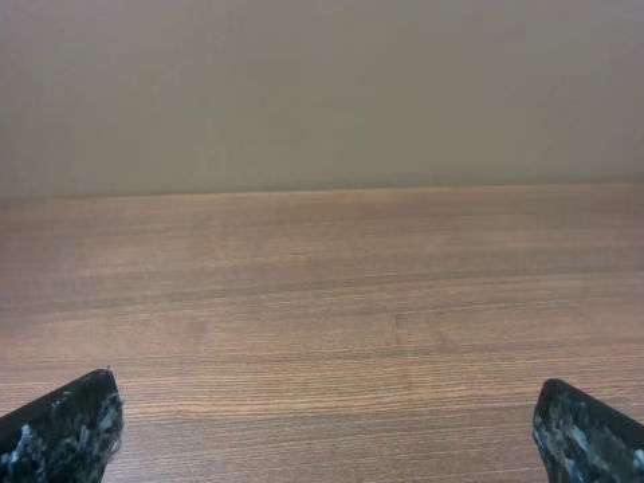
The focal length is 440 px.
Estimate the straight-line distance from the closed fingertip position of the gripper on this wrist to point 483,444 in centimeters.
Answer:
22.1

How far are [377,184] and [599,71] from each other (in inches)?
12.95

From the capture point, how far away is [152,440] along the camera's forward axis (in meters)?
0.279

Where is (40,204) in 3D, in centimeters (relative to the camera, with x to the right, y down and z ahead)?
(-38.4, -5.0, 60.1)

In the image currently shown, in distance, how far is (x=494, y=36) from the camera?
1.774ft

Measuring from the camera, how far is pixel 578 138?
61.1 cm

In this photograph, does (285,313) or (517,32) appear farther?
(517,32)

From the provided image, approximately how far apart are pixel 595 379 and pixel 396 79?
1.362 ft

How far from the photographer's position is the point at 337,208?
1.868 feet

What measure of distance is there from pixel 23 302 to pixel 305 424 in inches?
11.81

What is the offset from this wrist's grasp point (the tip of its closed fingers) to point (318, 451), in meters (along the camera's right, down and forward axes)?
(-0.004, 0.096, 0.173)

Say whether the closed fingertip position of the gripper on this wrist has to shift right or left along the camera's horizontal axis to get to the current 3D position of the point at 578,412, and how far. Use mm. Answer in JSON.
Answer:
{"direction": "right", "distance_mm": 46}

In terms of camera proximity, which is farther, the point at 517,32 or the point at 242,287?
the point at 517,32

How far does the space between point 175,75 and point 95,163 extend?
171 mm

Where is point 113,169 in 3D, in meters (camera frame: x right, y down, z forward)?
(-0.292, -0.100, 0.615)

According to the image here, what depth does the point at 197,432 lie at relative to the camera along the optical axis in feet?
0.927

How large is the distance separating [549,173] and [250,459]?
58.3 centimetres

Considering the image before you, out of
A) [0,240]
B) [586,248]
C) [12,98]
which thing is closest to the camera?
[586,248]

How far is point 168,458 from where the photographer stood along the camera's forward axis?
26.8 centimetres

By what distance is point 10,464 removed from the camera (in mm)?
65

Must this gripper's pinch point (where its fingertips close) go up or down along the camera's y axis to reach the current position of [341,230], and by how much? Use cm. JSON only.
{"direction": "up", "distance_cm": 4.7}

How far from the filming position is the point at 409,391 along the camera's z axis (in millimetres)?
308

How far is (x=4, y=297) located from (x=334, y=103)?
1.403 ft

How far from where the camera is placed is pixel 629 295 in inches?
15.64

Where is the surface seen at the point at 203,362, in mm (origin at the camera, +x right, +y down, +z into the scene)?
(-91, 94, 337)

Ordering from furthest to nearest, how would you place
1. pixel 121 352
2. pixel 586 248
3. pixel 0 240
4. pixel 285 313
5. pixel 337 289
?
pixel 0 240 > pixel 586 248 > pixel 337 289 > pixel 285 313 > pixel 121 352

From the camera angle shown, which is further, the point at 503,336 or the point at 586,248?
the point at 586,248
